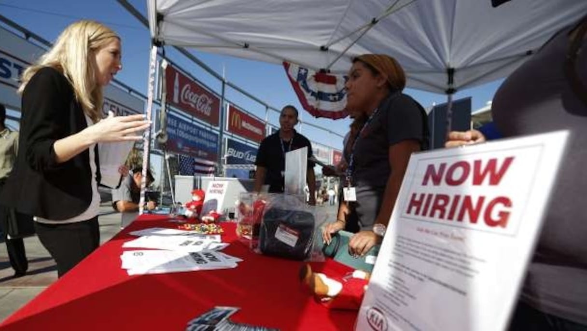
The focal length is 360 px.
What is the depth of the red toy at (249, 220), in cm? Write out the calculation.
Endpoints: (257, 196), (245, 240)
Physical size ~ 19.8 cm
Size in pixels = sqrt((257 - 245)**2 + (240 - 196)**2) = 46 px
Distance = focal length * physical size / size in pixels = 360 * 19.8 / 46 = 155.0 cm
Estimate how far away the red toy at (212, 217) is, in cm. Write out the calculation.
Endpoints: (201, 217), (221, 216)
Physical size ~ 12.7 cm
Size in pixels = sqrt((221 - 201)**2 + (217 - 216)**2) = 20 px
Distance = focal length * physical size / size in pixels = 360 * 12.7 / 20 = 228.6 cm
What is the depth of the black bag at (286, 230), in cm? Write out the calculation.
Endpoints: (258, 234), (313, 234)
Physical size ~ 19.5 cm
Size in pixels = 313 - 258 = 55 px
Distance = focal length * physical size / size in pixels = 360 * 19.5 / 55 = 127.6 cm
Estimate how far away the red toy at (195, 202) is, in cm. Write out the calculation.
Endpoints: (198, 188), (189, 218)
Physical size ~ 21.5 cm
Size in pixels = sqrt((198 - 189)**2 + (218 - 188)**2) = 31 px
Distance = focal length * physical size / size in pixels = 360 * 21.5 / 31 = 249.7 cm
